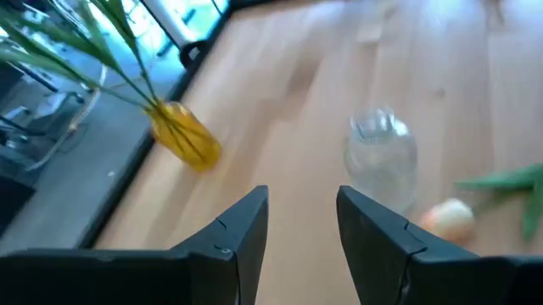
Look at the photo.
(1) If the gripper moved right, as seen from its wrist camera, would that carry it toward the yellow vase?
Solution: No
(2) Which direction, left or right, would the leaf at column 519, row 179 need to go to end up on the other side of the yellow vase as seen by the camera?
Solution: Left
(3) Suppose a haze effect is added that grows stronger toward the top of the picture; which of the leaf or the yellow vase looks hazier?
Solution: The yellow vase
(4) If this image is rotated 90 degrees counterclockwise, would the leaf end up above or below the gripper?
Solution: Above
(5) Moving your eyes downward from the top of the picture, which do you hit first: the yellow vase or the leaf?
Solution: The yellow vase
